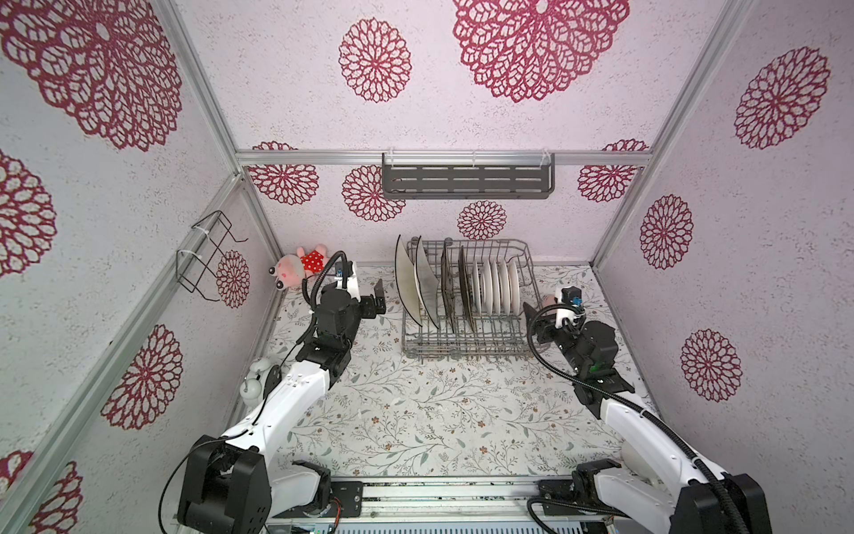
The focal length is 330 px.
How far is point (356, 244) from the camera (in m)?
1.21
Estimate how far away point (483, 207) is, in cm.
111.1
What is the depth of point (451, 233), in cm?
119.1
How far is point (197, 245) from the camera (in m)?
0.77
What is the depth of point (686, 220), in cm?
86.0
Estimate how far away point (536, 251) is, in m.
1.25
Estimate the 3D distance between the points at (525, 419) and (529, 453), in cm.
8.3
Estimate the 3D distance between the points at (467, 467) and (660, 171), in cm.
97.6
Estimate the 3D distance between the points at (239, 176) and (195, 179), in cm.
15.6
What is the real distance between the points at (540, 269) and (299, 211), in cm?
87.3
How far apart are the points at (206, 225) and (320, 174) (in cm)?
34.9
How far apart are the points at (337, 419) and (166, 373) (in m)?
0.40
